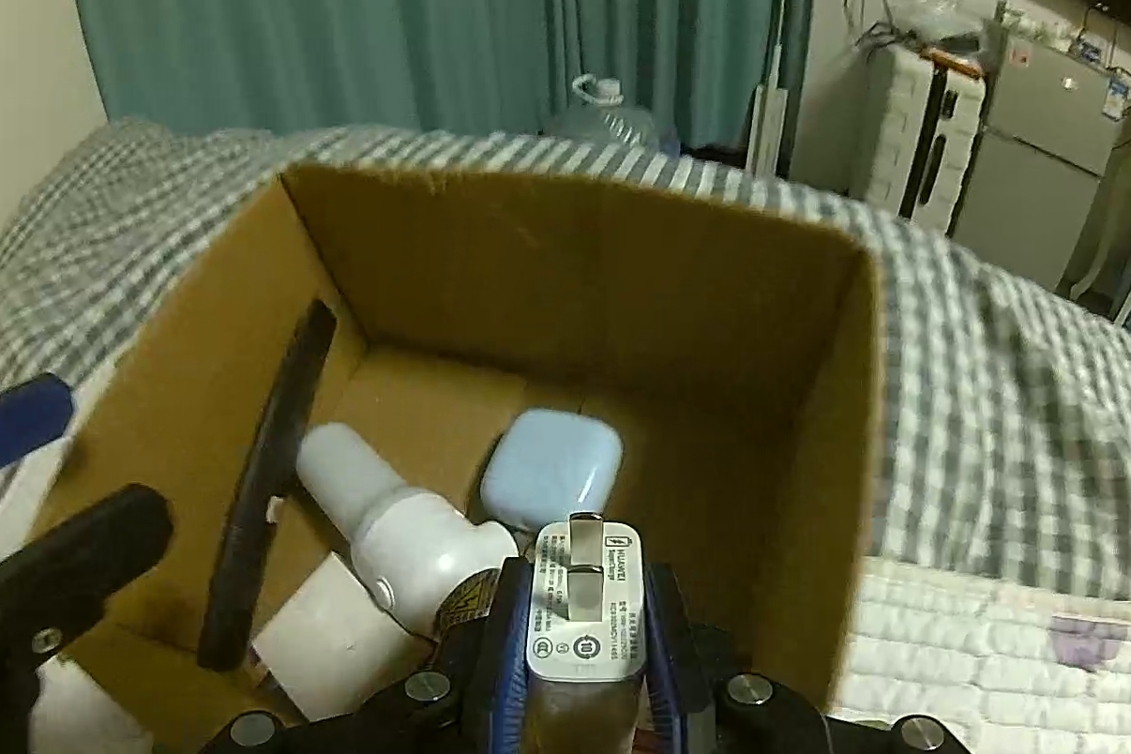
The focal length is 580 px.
**If a depth cutoff kept only the closer of the white charger plug and the black remote, would the white charger plug be cut out?**
no

**With only the camera's flash lighting them and equally reflective surfaces, which should I tell someone will look brighter, the white bottle seen at <390, 520> or the white charger plug?**
the white charger plug

**If a cover slid in from the right edge of the image, would the white bottle seen at <390, 520> be hidden after or before the white charger plug?**
after

**With image x growing to the right, if the target is the white charger plug and the gripper is at the white bottle seen at <390, 520>, is the error (target x minus gripper x) negative or positive?**
positive

**To drop the white square box seen at <329, 651> out of the shot soonest, which way should the camera pan, right or left?**
right

